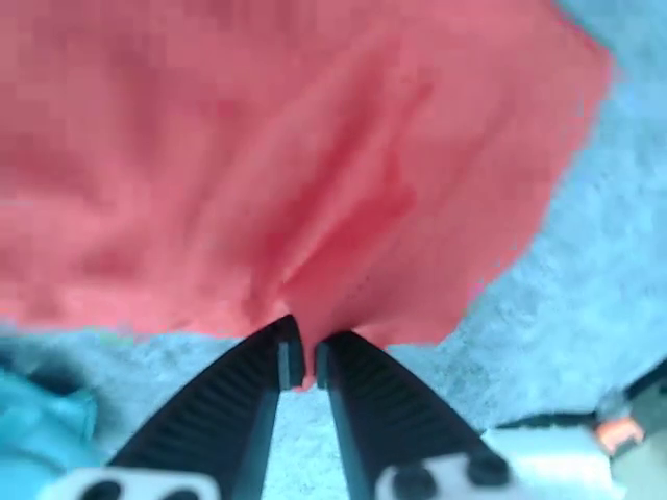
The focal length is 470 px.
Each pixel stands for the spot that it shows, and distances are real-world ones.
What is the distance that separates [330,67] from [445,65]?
0.096 ft

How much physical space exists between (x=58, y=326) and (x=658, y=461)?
0.289 metres

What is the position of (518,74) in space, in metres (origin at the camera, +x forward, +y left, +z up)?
(0.122, -0.048, 0.046)

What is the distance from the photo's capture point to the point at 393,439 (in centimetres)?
8.7

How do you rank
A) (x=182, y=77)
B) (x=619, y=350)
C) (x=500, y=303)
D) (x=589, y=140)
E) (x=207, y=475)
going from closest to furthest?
1. (x=207, y=475)
2. (x=182, y=77)
3. (x=589, y=140)
4. (x=500, y=303)
5. (x=619, y=350)

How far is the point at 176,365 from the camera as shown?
0.577 ft

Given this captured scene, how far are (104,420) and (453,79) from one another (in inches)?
7.00

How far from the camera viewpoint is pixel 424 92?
0.124 m

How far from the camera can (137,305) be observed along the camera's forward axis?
0.468 feet

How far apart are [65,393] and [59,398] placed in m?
0.019

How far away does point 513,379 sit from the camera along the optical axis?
20.2cm

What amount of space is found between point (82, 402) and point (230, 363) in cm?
9.1

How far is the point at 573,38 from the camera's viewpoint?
4.73 inches

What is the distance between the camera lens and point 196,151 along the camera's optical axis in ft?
0.407

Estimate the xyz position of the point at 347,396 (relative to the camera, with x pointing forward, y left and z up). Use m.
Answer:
(0.102, -0.003, -0.031)

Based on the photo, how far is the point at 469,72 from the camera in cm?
12.1

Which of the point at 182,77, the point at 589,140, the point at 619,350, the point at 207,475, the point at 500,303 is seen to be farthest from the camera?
the point at 619,350

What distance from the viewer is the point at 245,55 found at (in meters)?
0.114

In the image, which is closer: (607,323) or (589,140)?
(589,140)

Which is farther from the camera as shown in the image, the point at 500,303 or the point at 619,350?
the point at 619,350

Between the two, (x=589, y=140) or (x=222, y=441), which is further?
(x=589, y=140)

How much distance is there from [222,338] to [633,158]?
149mm

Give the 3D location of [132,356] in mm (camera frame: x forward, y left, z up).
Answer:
(171, 72, -38)
